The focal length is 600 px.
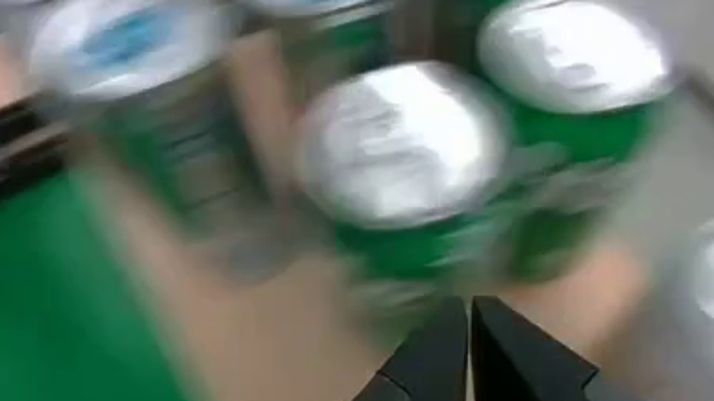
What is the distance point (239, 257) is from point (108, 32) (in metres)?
0.11

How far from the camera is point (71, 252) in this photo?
471 mm

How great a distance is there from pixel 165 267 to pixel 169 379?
0.15m

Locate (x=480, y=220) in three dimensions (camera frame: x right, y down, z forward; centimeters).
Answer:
(3.4, 0.6, 16.3)

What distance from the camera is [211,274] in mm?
278

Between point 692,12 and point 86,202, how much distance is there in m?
1.78

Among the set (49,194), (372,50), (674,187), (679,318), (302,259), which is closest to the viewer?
(679,318)

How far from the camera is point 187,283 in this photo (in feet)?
0.95

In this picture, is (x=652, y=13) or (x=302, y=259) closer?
(x=302, y=259)

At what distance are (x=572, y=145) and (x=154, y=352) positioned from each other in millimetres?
340

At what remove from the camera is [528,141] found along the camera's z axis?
0.611 ft

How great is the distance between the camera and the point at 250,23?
0.20 m

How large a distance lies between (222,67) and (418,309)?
0.313ft

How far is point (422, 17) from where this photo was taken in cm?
22.6

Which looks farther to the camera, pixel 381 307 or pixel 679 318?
pixel 381 307

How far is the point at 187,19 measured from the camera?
0.621 feet

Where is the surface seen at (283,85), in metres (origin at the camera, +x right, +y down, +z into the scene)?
(-0.025, -0.041, 0.221)

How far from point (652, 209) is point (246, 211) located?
1.34 meters

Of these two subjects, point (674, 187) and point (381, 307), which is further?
point (674, 187)

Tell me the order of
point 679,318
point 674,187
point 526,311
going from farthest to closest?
point 674,187
point 526,311
point 679,318

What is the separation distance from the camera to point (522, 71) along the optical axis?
0.599 feet

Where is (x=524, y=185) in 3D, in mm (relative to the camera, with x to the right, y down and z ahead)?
(57, -5, 200)

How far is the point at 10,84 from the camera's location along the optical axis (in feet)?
1.84
